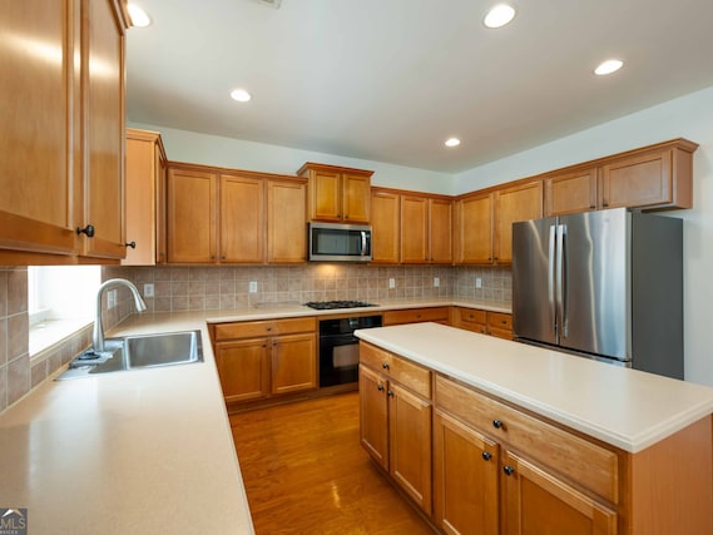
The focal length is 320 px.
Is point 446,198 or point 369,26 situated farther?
point 446,198

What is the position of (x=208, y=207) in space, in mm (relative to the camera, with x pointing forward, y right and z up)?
(2938, -1372, 556)

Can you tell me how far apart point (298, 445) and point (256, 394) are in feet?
2.37

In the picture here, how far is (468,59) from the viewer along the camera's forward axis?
2.06m

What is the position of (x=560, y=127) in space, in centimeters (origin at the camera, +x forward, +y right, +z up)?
(310, 193, 133)

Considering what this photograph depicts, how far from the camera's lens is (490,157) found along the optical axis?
13.0 ft

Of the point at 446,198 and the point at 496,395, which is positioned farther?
the point at 446,198

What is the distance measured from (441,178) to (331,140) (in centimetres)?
191

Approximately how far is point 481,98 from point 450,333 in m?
1.87

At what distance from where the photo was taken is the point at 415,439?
161cm

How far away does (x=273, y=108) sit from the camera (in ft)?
8.75

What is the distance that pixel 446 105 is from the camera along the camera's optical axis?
266 cm

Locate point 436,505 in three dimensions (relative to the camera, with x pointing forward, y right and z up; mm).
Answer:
(1494, 367, -1098)

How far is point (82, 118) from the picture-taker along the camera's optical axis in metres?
0.75

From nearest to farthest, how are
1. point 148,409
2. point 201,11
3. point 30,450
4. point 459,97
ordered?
point 30,450
point 148,409
point 201,11
point 459,97

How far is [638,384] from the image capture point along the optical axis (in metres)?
1.17

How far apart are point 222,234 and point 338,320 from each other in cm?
139

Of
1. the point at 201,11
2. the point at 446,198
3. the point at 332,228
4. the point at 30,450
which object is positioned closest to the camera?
the point at 30,450

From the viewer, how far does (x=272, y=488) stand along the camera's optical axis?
6.31 ft

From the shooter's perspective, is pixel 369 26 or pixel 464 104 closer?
pixel 369 26

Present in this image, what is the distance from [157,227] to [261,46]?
4.61ft

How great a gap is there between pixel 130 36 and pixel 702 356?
4.44 meters

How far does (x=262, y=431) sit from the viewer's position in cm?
257
